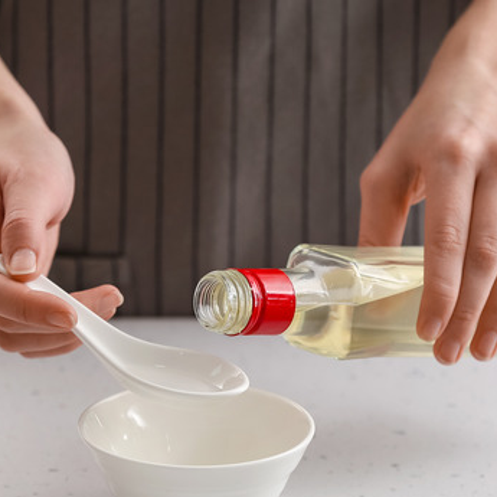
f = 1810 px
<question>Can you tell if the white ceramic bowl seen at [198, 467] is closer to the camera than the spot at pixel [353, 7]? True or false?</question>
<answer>True</answer>
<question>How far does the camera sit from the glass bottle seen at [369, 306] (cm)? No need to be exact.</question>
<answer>About 85 cm</answer>
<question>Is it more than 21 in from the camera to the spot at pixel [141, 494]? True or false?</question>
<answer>True</answer>
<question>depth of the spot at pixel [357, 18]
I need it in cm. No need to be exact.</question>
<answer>About 108 cm</answer>
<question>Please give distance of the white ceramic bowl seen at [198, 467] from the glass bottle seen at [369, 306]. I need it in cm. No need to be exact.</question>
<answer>About 16 cm</answer>
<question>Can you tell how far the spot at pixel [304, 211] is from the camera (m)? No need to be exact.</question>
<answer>About 1.11 m</answer>
